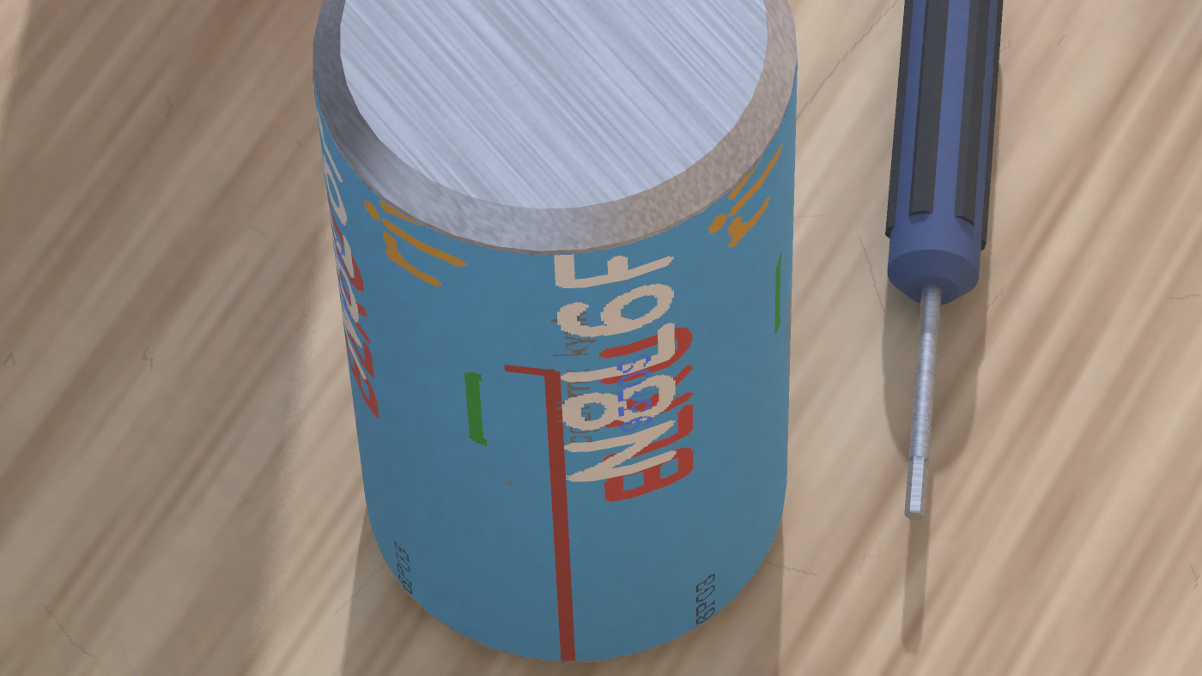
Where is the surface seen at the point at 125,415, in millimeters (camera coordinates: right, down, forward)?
(-76, 12, 738)

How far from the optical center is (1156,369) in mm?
739

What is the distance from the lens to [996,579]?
28.30 inches

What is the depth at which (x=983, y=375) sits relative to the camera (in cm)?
73.9

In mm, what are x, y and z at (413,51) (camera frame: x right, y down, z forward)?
(-25, -39, 625)

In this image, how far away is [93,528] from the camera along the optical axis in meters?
0.727

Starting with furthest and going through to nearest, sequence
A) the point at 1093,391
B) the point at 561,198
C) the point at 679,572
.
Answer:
the point at 1093,391 > the point at 679,572 > the point at 561,198

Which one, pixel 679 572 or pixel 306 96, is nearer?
pixel 679 572

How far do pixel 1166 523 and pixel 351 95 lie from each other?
6.72 inches

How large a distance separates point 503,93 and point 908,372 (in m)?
0.140

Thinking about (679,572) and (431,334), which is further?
(679,572)

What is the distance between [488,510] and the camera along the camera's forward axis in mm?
673

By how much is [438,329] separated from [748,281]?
0.044m

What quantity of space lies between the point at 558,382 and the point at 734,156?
1.75 inches

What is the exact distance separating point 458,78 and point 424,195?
0.018 m

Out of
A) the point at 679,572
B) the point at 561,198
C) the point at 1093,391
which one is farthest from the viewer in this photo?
the point at 1093,391

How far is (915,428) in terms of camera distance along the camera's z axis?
0.723m

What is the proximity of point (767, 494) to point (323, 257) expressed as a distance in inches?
3.76

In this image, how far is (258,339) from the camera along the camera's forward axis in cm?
74.6

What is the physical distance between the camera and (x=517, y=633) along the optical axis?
702mm

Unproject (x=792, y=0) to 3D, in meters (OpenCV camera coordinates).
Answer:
(0.032, -0.057, 0.780)

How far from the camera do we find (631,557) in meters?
0.683
